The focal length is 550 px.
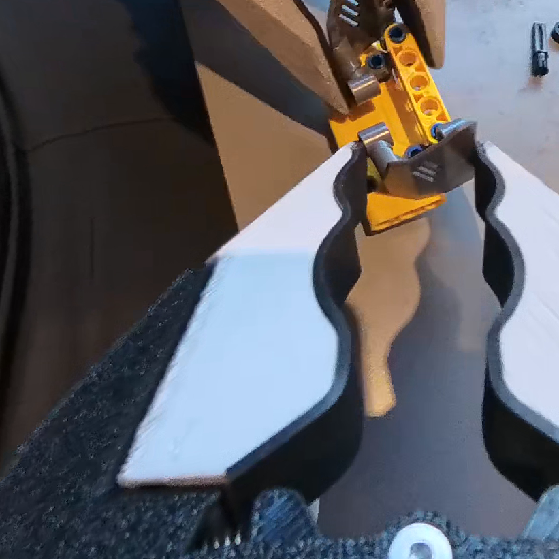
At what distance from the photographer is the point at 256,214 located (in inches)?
6.93

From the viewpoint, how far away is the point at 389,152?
138 millimetres

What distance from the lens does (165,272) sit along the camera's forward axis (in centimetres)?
26.8

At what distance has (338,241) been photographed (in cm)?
10.1

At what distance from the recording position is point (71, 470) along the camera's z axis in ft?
0.244

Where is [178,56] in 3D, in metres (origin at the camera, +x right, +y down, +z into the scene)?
(-0.047, -0.117, 0.290)

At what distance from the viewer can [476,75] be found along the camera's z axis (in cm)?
17.7

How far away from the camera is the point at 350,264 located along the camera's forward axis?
4.21 inches

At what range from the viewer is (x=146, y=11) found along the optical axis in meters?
0.295

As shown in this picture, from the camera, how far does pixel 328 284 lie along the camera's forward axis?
9.5 cm
